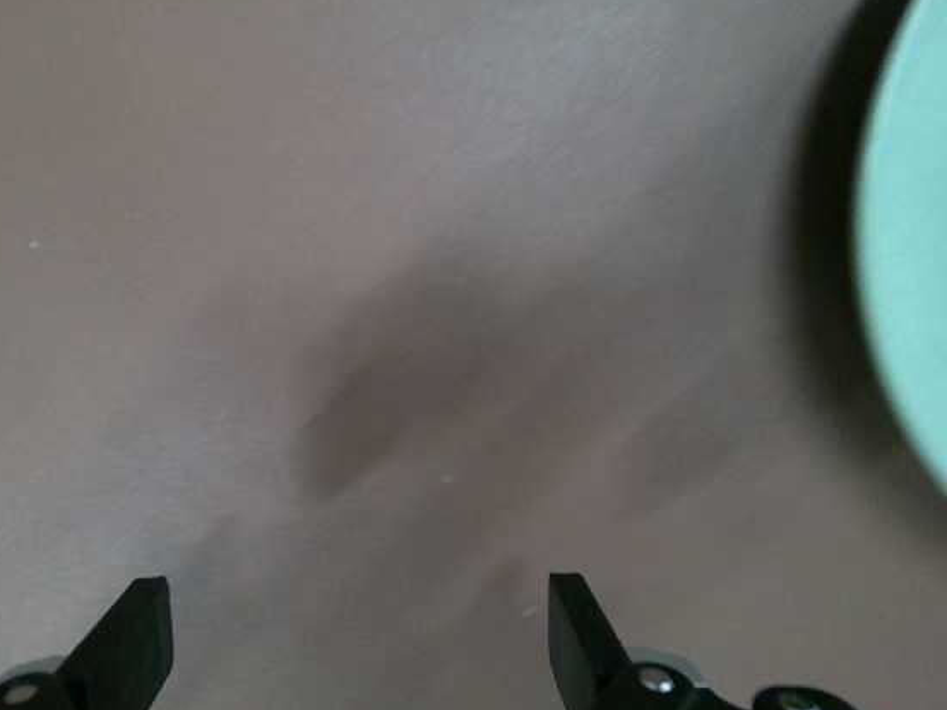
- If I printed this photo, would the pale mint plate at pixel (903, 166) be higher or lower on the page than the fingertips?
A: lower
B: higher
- B
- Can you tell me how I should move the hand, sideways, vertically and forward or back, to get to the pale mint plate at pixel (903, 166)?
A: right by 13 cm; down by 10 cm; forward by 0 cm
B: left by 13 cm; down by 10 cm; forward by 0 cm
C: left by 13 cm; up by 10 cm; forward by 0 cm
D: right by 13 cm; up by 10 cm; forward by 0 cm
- D
